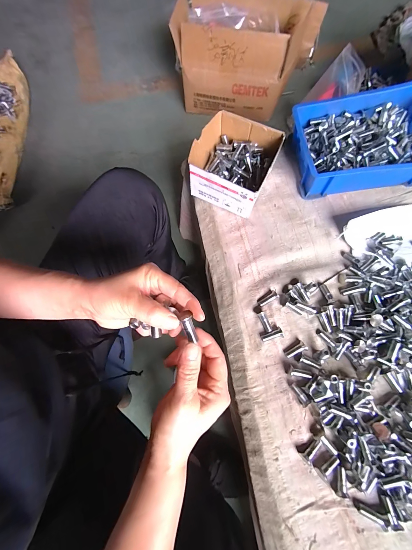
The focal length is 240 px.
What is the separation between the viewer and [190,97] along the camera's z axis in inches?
36.49

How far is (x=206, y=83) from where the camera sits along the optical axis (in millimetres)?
874

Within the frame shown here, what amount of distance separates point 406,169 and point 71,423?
2.189 feet

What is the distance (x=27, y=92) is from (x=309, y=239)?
132.9cm

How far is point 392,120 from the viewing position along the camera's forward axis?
0.468m

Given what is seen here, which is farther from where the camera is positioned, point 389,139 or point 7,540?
point 389,139

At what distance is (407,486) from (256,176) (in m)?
0.532

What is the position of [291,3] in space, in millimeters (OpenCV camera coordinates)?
(302, -956, 847)

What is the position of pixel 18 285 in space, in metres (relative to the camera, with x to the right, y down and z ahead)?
(-0.199, 0.011, 0.256)

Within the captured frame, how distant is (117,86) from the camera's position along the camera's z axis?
107.1cm

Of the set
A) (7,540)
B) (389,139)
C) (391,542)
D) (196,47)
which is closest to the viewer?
(7,540)

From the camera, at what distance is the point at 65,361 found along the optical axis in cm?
34.7

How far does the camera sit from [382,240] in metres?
0.460

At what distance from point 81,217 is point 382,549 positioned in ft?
2.060

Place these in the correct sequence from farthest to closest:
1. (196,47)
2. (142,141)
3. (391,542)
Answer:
(142,141) > (196,47) > (391,542)

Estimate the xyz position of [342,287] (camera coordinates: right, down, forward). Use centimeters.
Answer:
(24.4, 2.3, 43.1)

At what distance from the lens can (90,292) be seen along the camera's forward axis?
0.235 m

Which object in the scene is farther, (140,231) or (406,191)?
(406,191)

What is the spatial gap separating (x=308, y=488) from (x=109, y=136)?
1210 millimetres

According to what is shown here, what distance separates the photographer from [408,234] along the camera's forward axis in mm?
469

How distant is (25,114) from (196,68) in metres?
0.745

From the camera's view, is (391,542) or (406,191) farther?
(406,191)

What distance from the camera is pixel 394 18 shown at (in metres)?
1.155
